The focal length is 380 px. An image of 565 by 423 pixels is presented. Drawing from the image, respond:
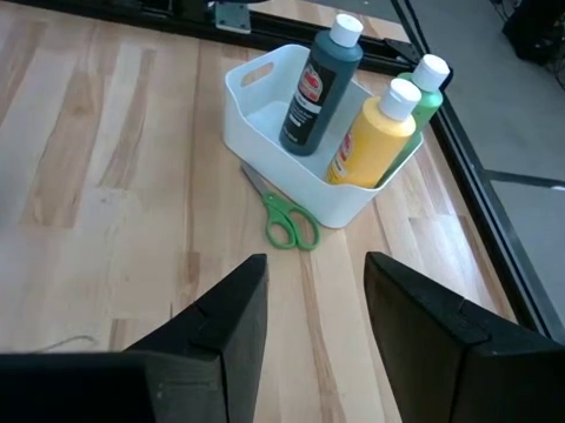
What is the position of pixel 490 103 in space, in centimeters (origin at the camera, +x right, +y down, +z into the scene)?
(137.4, -71.2, 250.2)

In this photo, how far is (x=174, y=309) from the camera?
321mm

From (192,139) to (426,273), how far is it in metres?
0.30

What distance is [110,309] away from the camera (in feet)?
1.01

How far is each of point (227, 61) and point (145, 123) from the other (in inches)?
6.80

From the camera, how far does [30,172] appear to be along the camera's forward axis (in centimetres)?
35.7

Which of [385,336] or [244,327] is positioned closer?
[244,327]

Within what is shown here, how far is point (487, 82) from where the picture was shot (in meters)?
2.68

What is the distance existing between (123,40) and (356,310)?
44.4cm

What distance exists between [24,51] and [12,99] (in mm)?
84

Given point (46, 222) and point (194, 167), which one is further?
point (194, 167)

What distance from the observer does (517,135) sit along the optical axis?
236.8cm

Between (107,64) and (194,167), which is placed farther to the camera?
(107,64)

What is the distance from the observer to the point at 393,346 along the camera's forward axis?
93 mm

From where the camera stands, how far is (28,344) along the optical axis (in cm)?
27.8

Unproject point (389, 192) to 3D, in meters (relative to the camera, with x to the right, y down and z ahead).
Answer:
(0.132, -0.024, 0.474)

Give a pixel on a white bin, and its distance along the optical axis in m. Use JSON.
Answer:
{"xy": [265, 139], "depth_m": 0.384}

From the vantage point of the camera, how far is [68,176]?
366mm
